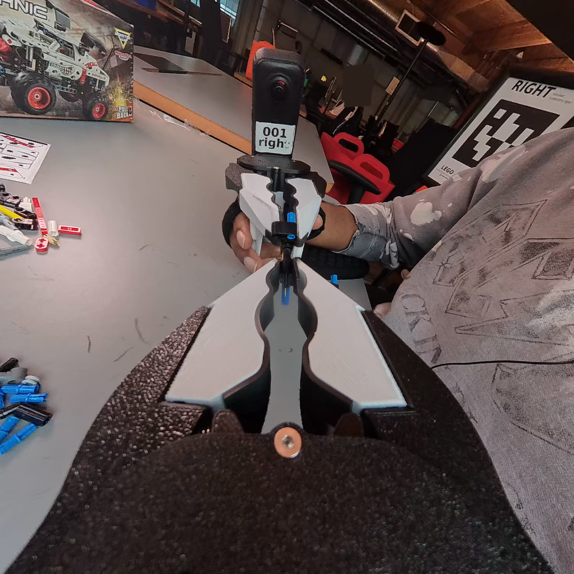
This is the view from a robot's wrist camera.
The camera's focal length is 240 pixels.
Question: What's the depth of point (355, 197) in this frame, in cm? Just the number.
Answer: 95.6

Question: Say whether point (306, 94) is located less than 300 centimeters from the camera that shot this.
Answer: nope

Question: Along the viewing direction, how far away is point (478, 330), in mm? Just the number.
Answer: 236

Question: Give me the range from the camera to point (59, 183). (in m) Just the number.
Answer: 0.281

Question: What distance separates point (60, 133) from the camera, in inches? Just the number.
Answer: 13.8

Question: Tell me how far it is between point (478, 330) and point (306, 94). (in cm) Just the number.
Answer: 499.0

